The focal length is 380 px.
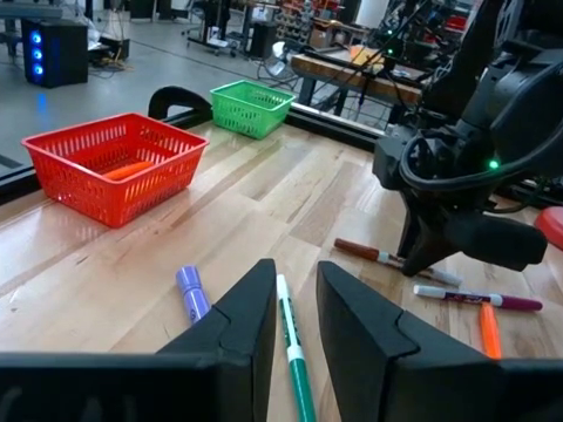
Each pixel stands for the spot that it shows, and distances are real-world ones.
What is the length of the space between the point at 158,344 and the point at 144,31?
622.3cm

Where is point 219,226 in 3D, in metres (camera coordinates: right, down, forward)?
(-0.064, 0.016, 0.393)

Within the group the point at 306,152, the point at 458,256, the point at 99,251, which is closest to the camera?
the point at 99,251

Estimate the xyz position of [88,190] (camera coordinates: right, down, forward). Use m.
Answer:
(-0.169, -0.018, 0.325)

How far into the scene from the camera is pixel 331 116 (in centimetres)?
84.8

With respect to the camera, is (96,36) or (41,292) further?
(96,36)

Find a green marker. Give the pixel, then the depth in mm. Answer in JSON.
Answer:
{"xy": [289, 322], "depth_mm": 284}

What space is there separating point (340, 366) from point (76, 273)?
0.266m

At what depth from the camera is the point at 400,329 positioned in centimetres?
6.7

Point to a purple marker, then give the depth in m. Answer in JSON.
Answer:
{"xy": [192, 294], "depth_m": 0.278}

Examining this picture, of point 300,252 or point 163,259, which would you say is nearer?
point 163,259

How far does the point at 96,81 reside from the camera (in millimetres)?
3696

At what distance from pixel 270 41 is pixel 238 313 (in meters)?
5.340

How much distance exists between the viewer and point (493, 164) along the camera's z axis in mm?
310

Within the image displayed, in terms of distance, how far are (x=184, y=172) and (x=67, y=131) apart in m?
0.124

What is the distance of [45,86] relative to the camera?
3289 mm

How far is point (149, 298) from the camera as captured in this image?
0.283 metres

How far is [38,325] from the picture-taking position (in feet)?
0.787

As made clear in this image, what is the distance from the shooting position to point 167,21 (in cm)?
598.7
